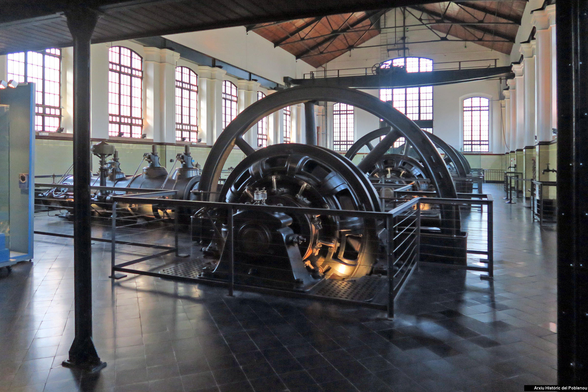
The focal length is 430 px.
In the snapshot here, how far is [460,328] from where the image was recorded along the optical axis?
2756mm

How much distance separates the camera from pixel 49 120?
11781 mm

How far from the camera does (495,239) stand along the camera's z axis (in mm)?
6066

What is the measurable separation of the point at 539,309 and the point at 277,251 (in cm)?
197

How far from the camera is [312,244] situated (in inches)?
148

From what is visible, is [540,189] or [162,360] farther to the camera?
[540,189]

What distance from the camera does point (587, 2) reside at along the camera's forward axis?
151 centimetres

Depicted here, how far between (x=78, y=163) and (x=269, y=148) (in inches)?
86.1

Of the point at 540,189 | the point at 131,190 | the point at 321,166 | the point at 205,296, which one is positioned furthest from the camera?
the point at 540,189

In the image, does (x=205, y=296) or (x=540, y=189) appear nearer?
(x=205, y=296)

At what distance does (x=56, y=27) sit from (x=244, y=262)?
2205 mm

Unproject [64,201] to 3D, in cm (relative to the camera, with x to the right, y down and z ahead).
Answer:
(-446, 11, 840)

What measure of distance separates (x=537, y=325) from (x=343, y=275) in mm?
1601

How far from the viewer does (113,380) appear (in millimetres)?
2131

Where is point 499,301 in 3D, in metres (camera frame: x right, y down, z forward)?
(1.57, 0.81, 3.30)

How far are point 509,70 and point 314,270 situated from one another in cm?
1765

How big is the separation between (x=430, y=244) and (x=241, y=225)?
200 centimetres

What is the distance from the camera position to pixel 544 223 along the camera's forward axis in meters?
7.54

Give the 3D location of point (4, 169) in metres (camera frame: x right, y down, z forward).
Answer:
(-2.96, -0.27, 4.42)

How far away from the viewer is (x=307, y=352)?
2428 millimetres

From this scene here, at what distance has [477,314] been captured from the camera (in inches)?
119

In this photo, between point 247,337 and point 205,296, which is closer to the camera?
point 247,337

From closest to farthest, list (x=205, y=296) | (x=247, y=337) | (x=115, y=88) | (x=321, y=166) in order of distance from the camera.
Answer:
1. (x=247, y=337)
2. (x=205, y=296)
3. (x=321, y=166)
4. (x=115, y=88)
